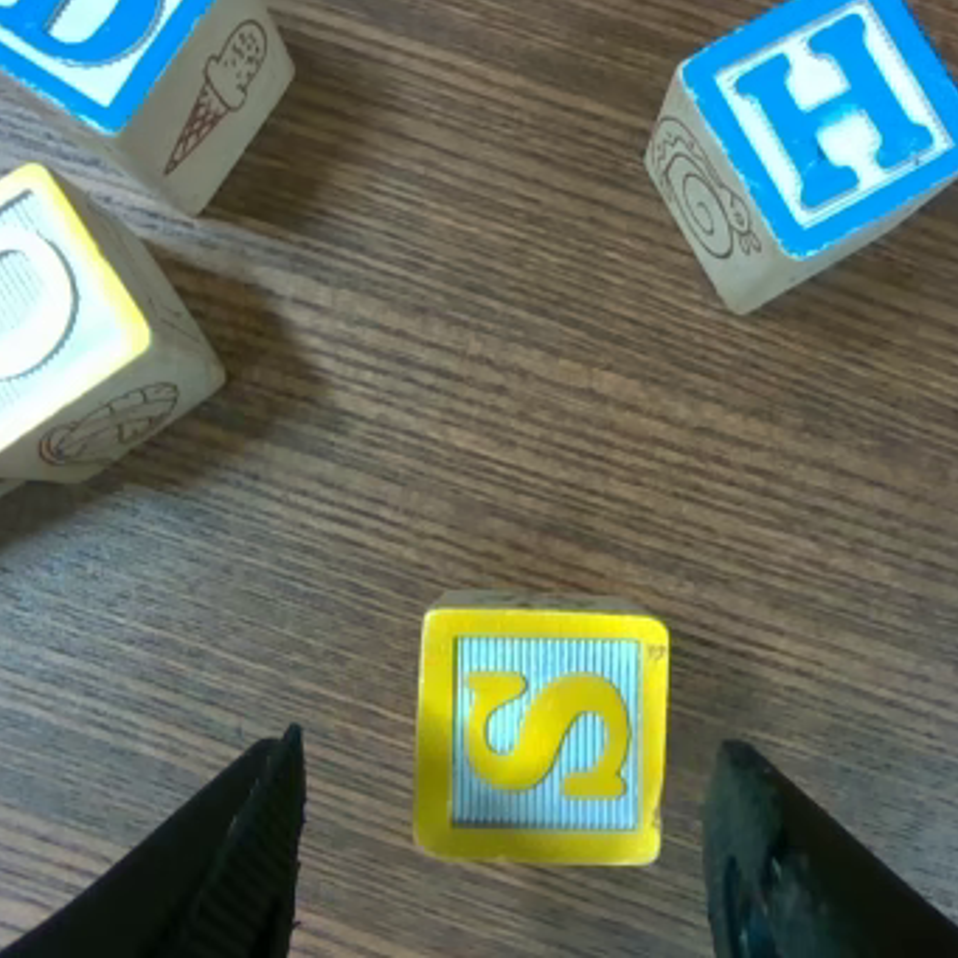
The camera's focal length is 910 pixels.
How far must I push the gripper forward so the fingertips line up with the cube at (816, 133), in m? 0.049 m
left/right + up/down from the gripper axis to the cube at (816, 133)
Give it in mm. Right: 39 mm, up: 60 mm
